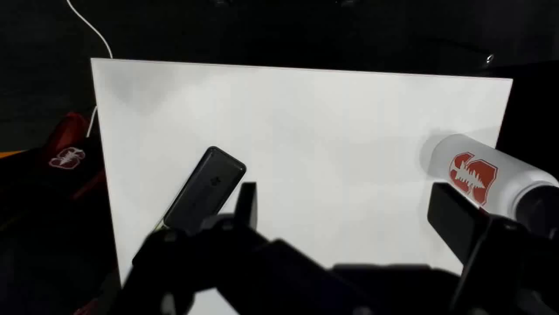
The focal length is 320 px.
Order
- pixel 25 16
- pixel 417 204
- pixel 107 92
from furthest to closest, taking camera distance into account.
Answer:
pixel 25 16, pixel 417 204, pixel 107 92

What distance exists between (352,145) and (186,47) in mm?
962

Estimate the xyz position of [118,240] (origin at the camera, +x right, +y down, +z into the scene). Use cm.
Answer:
(-34.1, 16.9, 66.6)

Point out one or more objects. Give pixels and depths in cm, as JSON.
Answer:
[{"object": "cover", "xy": [208, 186], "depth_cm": 62.4}]

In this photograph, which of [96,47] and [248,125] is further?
[96,47]

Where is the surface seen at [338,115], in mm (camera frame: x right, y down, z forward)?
(105, -80, 595)

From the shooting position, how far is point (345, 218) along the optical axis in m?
0.669

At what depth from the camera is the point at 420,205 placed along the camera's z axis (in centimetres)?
66.4

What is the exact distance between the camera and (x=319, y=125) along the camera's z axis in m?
0.600

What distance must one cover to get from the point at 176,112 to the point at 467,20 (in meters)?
1.305

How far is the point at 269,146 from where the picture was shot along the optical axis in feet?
2.006

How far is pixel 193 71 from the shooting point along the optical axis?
56.1cm

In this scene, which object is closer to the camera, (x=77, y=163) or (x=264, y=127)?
(x=264, y=127)

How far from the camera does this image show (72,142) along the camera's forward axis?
2.575 feet

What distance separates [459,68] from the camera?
1.383 m

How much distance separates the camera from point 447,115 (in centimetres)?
60.0

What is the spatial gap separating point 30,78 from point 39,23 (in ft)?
0.726

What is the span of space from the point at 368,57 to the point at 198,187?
40.08 inches
